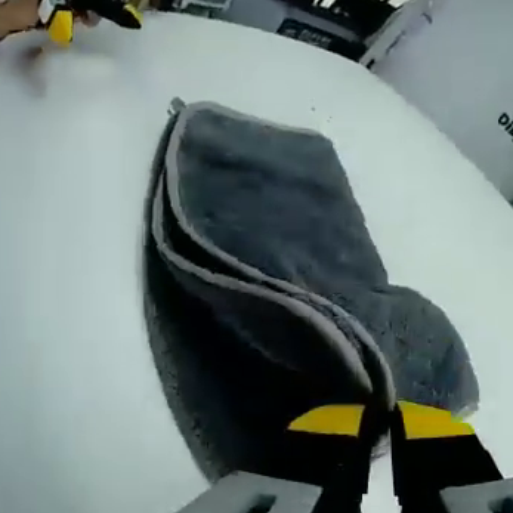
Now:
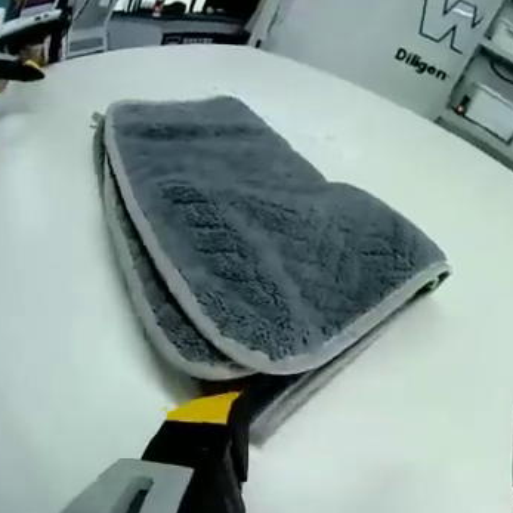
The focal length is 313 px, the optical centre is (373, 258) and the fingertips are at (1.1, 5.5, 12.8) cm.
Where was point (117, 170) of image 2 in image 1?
[171, 194]
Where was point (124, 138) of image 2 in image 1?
[190, 157]
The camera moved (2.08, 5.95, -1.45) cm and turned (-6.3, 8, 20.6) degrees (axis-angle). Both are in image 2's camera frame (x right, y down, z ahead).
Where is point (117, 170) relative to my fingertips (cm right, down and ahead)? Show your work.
Match in image 1: (171, 194)
Lens distortion: too large to triangulate
Estimated depth ≈ 15.3 cm
Right of the camera ≈ -17.4 cm
Down from the camera ≈ -6.0 cm
Offset = (right, down, depth) − fingertips = (-17.4, -6.0, 15.3) − (1.1, 5.5, 12.8) = (-18.5, -11.5, 2.5) cm
If I closed now, would that point be between the fingertips? no
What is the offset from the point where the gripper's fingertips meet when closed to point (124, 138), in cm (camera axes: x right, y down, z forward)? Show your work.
Match in image 1: (190, 157)
Lens distortion: too large to triangulate
Estimated depth ≈ 17.8 cm
Right of the camera ≈ -20.0 cm
Down from the camera ≈ -9.7 cm
Offset = (right, down, depth) − fingertips = (-20.0, -9.7, 17.8) − (1.1, 5.5, 12.8) = (-21.1, -15.2, 5.0) cm
If I closed now, would that point be between the fingertips? no
